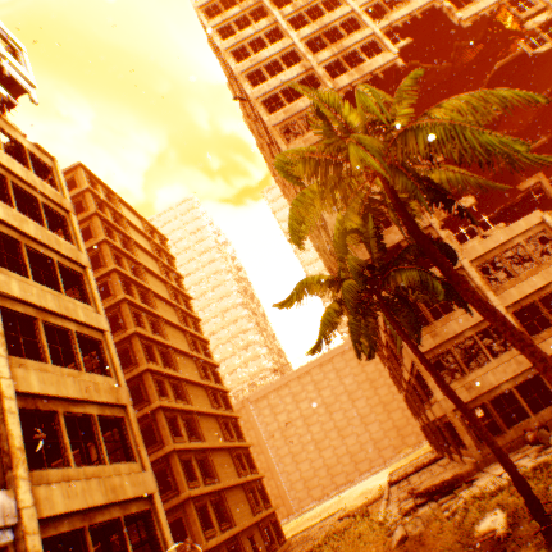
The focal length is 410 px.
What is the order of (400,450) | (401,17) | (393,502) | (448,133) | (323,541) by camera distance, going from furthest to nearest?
(400,450) > (401,17) > (393,502) > (323,541) > (448,133)

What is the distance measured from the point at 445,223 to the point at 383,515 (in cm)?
2247

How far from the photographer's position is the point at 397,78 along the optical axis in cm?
2978

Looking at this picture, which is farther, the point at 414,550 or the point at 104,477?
the point at 414,550

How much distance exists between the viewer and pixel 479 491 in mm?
13969

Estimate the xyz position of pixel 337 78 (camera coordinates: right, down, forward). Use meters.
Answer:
(4.39, -13.69, 28.58)

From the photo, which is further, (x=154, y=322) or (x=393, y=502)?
(x=154, y=322)

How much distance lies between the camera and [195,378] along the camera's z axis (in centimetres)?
3662

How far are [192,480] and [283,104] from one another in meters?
26.8

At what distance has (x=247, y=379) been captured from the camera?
78.5 m

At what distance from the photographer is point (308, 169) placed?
11.5m

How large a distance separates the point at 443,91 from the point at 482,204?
982 centimetres

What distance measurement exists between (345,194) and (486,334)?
2019cm

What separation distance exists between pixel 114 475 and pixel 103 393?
264 centimetres

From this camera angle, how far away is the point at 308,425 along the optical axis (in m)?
63.4

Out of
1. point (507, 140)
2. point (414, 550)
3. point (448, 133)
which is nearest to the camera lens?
point (507, 140)

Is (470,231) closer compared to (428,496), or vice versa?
(428,496)

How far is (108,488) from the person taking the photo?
1137 cm

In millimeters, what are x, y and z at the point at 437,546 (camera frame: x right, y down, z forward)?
(5519, 9208, 13290)

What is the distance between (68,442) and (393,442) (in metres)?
56.9

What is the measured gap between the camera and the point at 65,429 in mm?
11366

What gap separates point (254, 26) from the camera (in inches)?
1290

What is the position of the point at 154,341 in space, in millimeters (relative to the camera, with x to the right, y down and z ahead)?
(-9565, 5272, 33655)
